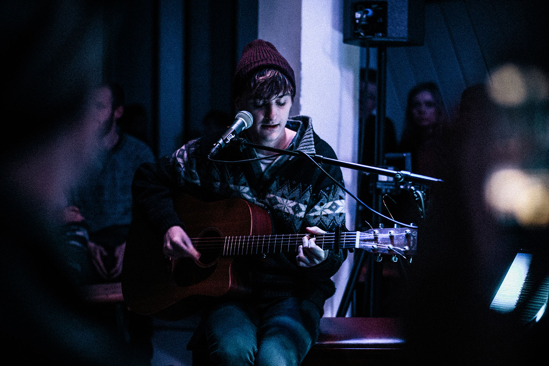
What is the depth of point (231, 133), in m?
4.06
